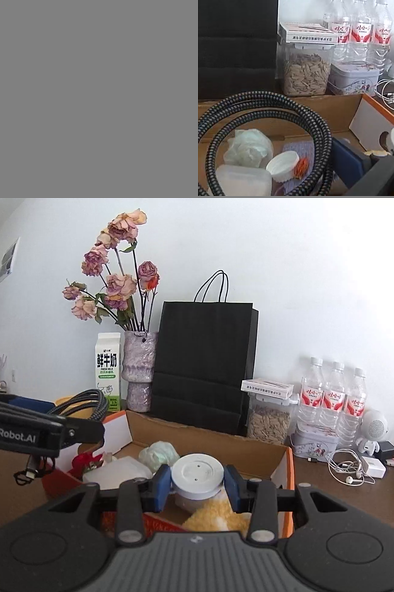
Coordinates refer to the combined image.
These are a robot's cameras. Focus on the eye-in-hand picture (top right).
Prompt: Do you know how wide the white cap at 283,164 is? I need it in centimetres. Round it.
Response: approx. 4 centimetres

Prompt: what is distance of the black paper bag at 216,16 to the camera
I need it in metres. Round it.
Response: approx. 0.50 metres

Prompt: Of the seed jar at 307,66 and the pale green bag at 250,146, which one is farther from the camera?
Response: the seed jar

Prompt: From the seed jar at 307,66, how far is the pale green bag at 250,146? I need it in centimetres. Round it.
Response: approx. 28 centimetres

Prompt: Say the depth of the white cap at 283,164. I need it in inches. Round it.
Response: approx. 11 inches

